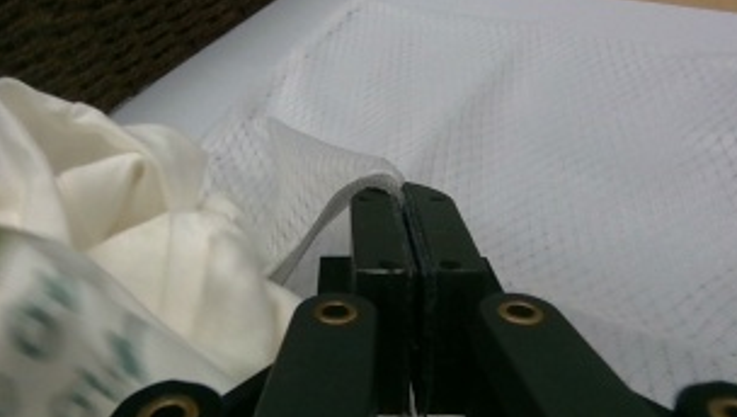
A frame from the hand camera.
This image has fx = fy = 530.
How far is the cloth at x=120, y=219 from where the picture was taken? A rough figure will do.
6 in.
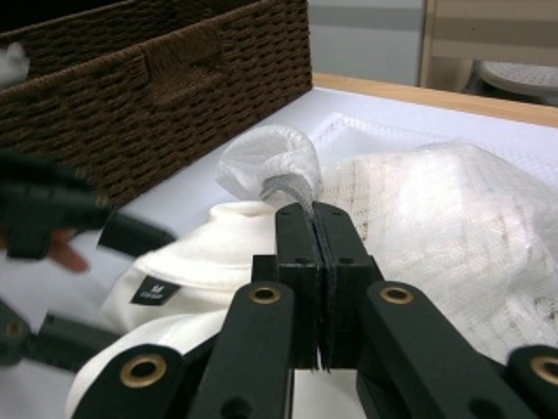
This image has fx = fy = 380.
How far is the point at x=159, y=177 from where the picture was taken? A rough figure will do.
14 in.
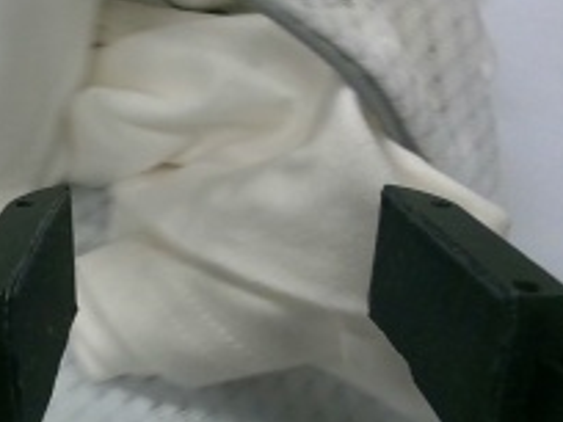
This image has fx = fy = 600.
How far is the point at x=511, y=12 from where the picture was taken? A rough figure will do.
10 in.
